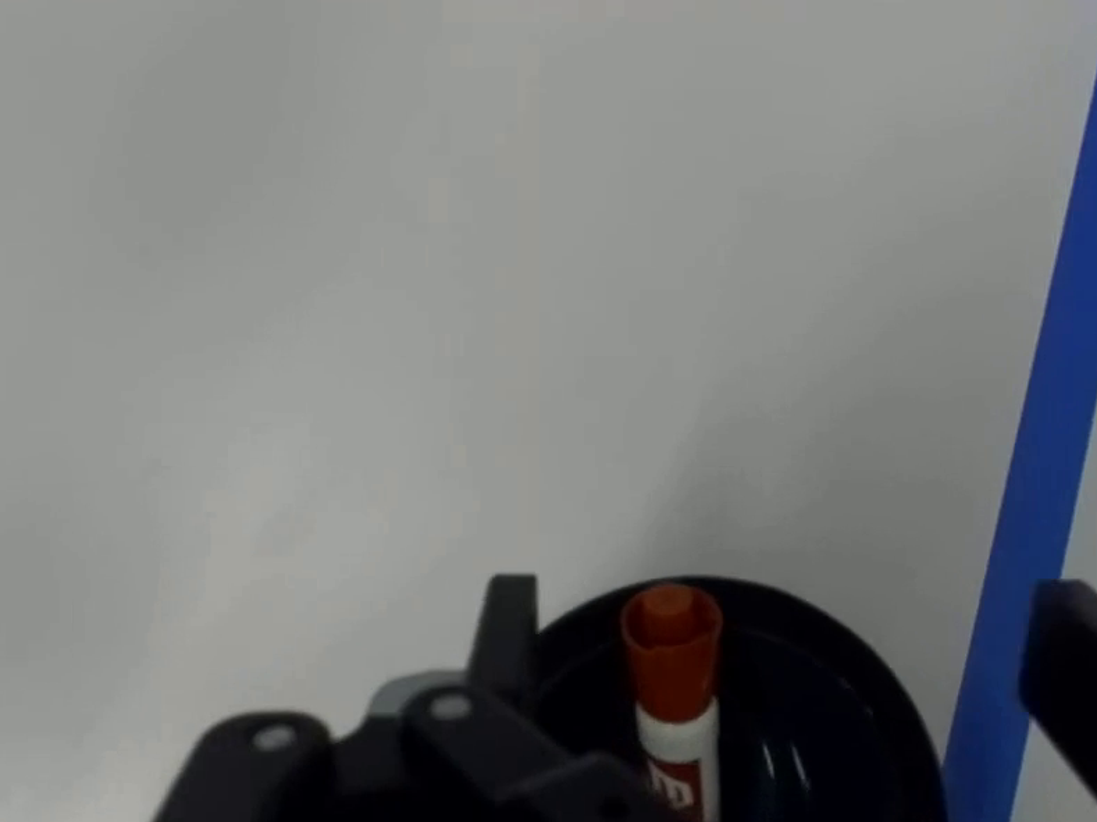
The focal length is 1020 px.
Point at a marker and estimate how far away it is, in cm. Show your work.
Location: (673, 621)
Edges: (636, 708), (716, 708)
Span in the image = 716 − 636 = 80 px
True span ≈ 1.6 cm
Depth = focal length × true span / span in the image = 1020 × 1.6 / 80 = 20.4 cm
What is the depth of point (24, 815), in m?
0.26
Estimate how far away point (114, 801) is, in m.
0.27
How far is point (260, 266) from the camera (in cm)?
29.3
